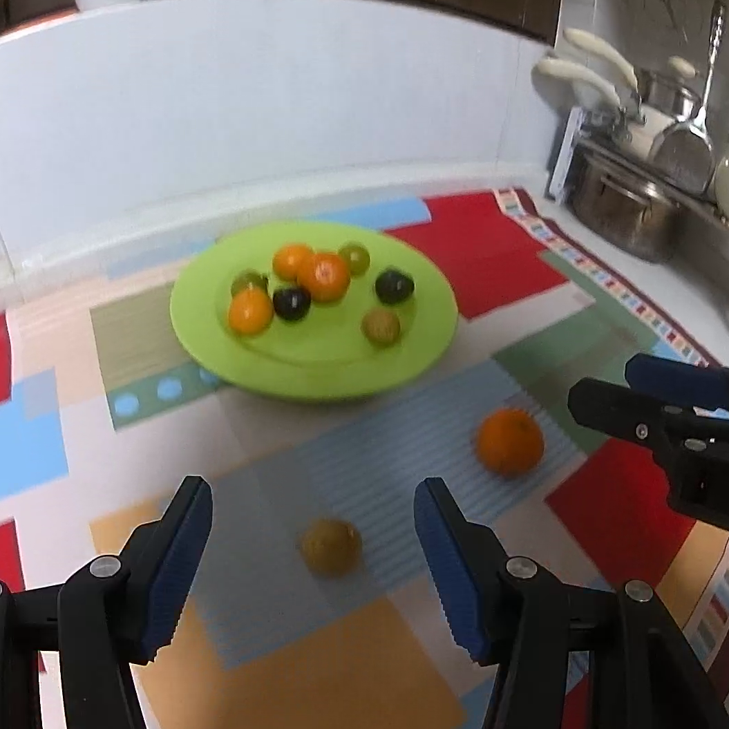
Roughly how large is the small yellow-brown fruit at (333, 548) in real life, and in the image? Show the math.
Actual size ~ 2.9 cm
Edge pixels: (298, 548), (362, 548)
Apparent size = 362 - 298 = 64 px
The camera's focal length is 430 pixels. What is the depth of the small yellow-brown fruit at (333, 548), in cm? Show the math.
Distance from the camera = focal length * actual size / apparent size = 430 * 2.9 / 64 = 19.5 cm
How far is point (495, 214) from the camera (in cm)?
46.8
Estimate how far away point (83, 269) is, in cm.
32.3
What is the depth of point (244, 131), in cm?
32.6
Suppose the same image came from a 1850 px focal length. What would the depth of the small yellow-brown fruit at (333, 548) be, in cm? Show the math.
Distance from the camera = focal length * actual size / apparent size = 1850 * 2.9 / 64 = 83.8 cm
